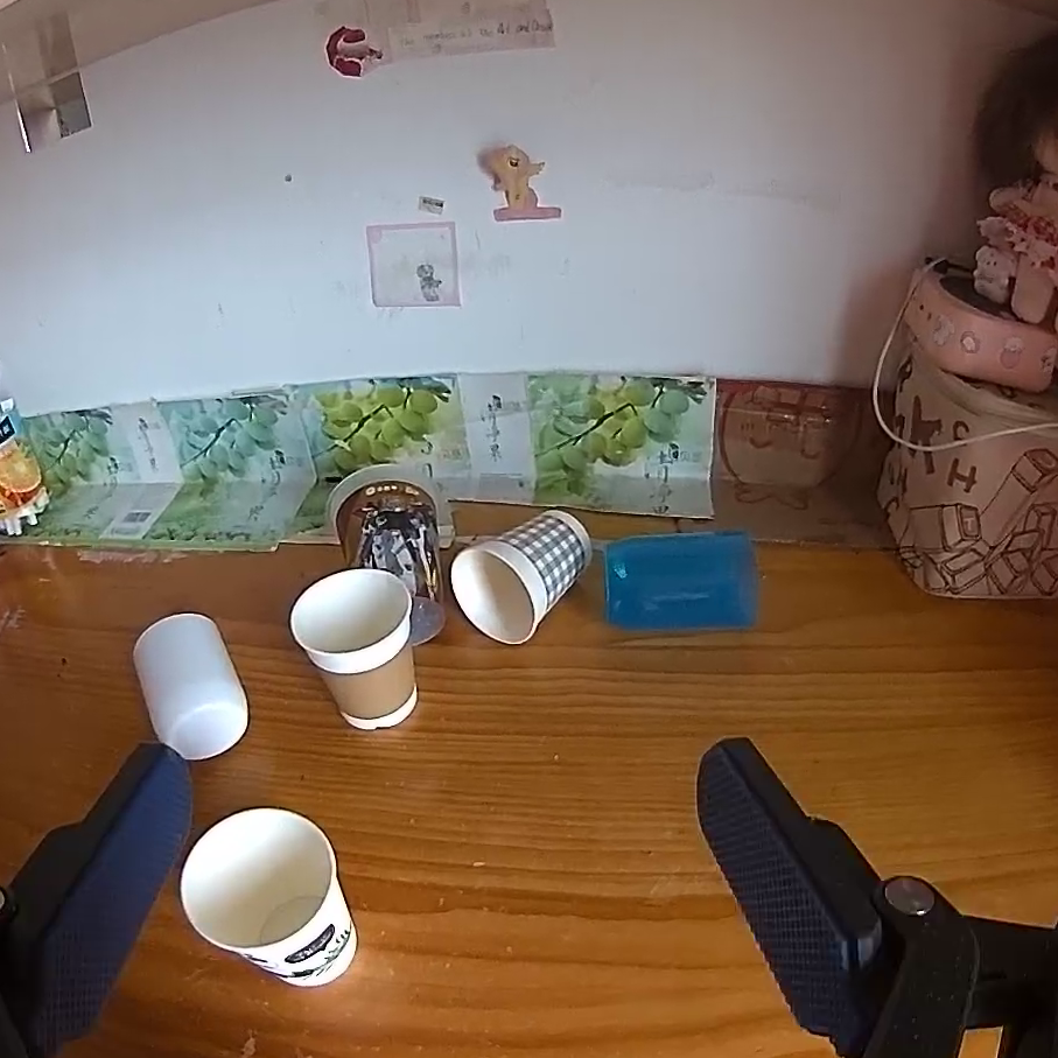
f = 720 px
> Suppose the printed cup @ (510, 577) is pushed on its left side, camera view. Does it slide toward the white paper cup @ (187, 678)?
A. yes
B. no
B
> Would sliding the printed cup @ (510, 577) leftward in the image start closing the horizontal gap to the white paper cup @ (187, 678)?
A. no
B. yes
B
